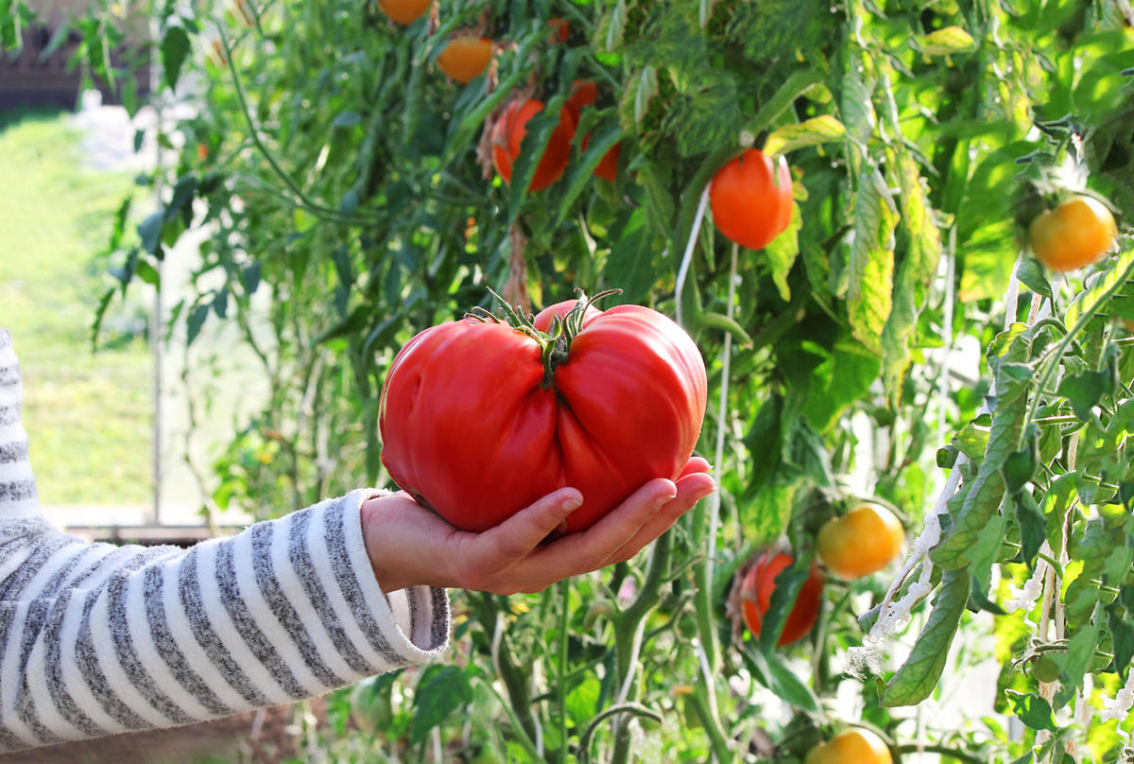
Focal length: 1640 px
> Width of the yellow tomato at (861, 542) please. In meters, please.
Just about 0.063 meters.
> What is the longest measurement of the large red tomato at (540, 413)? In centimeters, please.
It measures roughly 14.6 centimeters.
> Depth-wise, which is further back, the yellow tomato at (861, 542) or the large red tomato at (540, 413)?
That would be the yellow tomato.
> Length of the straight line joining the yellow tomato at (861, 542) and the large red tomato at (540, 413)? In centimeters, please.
About 50.8 centimeters apart.
